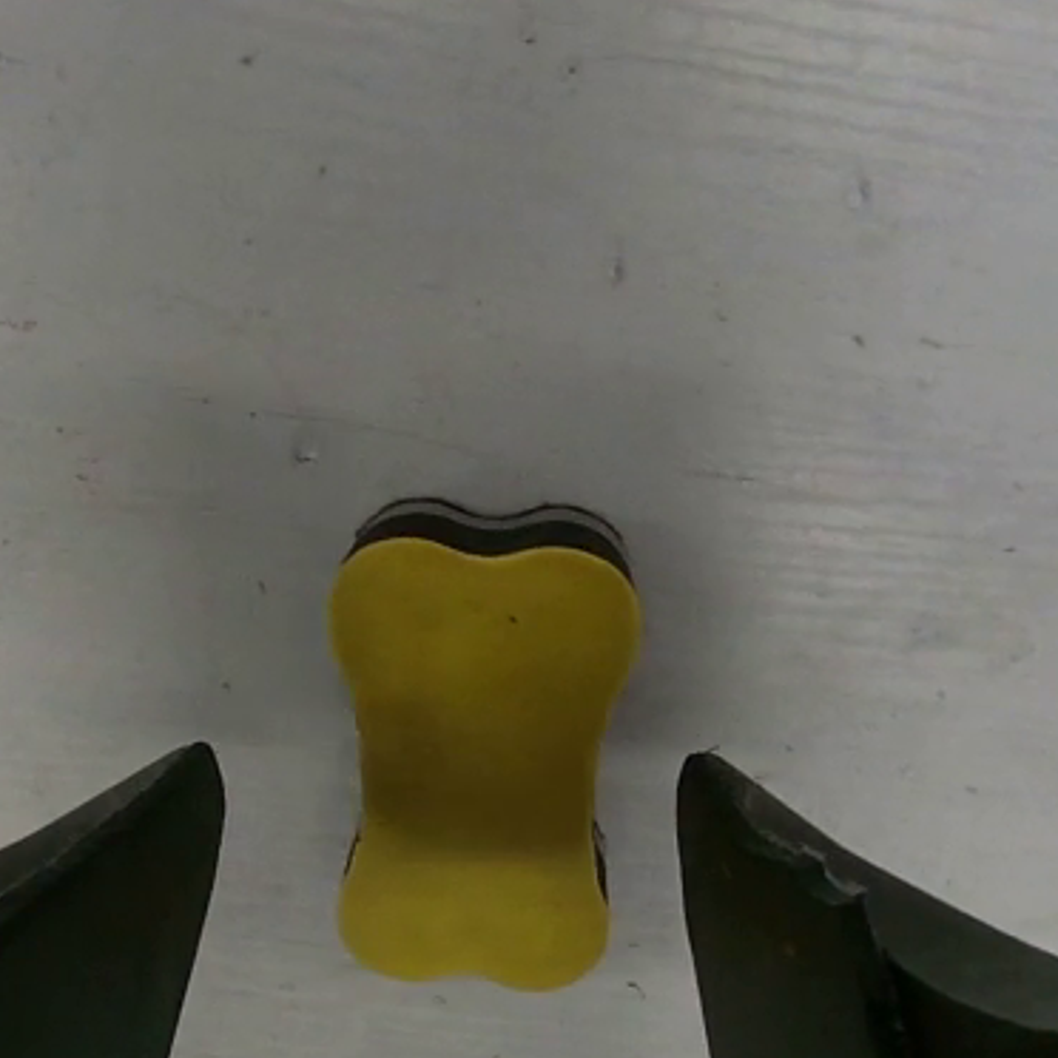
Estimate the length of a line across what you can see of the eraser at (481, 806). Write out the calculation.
True size ≈ 7.0 cm
Edges: (477, 975), (488, 517)
Size in the image = √((488 − 477)² + (975 − 517)²) = 458 px
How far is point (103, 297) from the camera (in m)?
0.147
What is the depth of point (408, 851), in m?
0.162
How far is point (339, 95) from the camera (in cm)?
13.5
